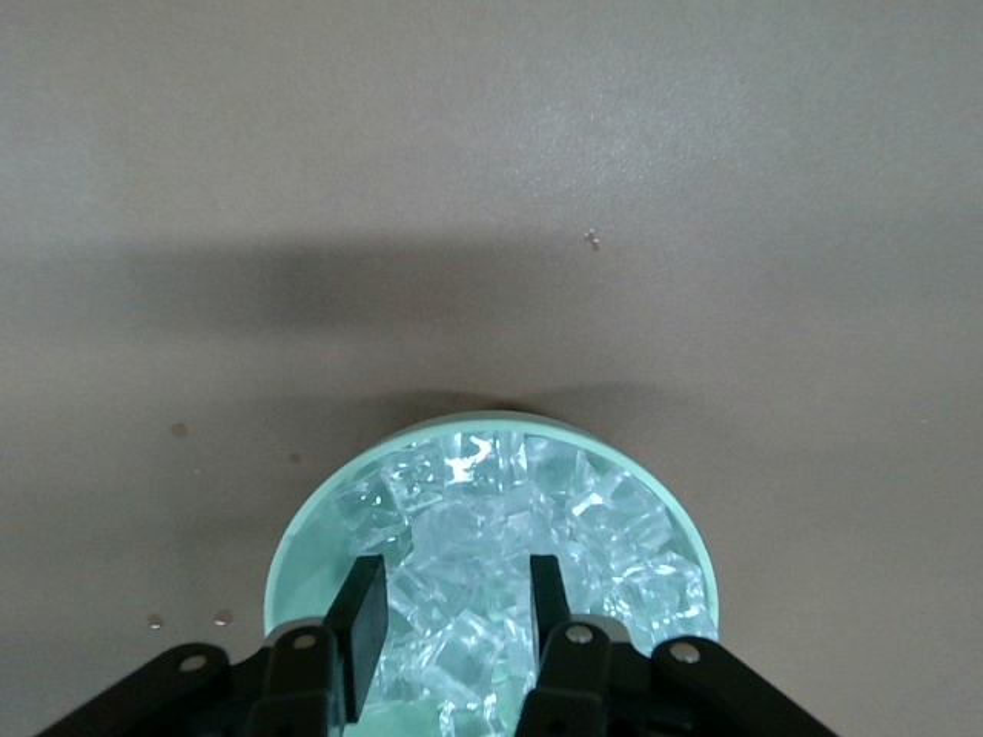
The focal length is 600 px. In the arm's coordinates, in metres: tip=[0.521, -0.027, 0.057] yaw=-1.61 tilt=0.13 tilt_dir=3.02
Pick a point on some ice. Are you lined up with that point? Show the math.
Ice: at (507, 538)
Spot straight below the gripper: (459, 547)
Error right in the image ≈ 0.014 m
Error up in the image ≈ 0.003 m
Image right, in the arm's axes = (cos(yaw), sin(yaw)) = (cos(-1.61), sin(-1.61)) = (-0.039, -0.999)
Image up, in the arm's axes = (-sin(yaw), cos(yaw)) = (0.999, -0.039)
Move = error right * image right + error up * image up = 0.014 * (-0.039, -0.999) + 0.003 * (0.999, -0.039) = (0.002, -0.014) m
New position = tip + move = (0.521, -0.027) + (0.002, -0.014) = (0.523, -0.041) m
Distance to move = sqrt(0.002^2 + (-0.014)^2) = 0.014 m
Lined up (within 0.02 m)? 0.014 < 0.02, so yes
